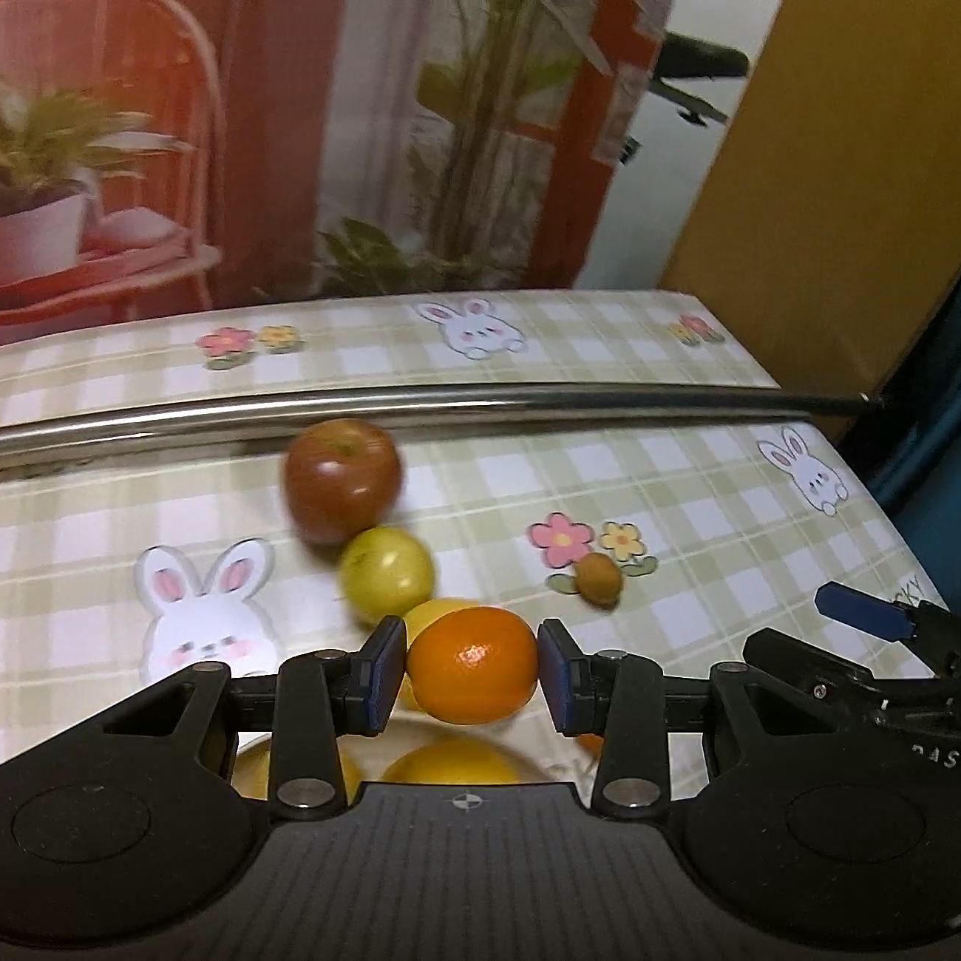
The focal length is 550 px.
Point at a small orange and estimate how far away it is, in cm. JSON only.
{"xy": [471, 665], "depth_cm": 13.4}
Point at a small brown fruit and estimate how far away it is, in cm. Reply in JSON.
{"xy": [599, 579], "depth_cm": 29.2}
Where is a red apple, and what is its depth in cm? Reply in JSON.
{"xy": [340, 482], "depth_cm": 25.6}
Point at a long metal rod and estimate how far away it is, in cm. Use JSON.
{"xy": [176, 425], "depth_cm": 29.2}
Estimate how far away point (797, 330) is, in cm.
54.8
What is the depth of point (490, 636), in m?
0.138
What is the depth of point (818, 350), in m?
0.545
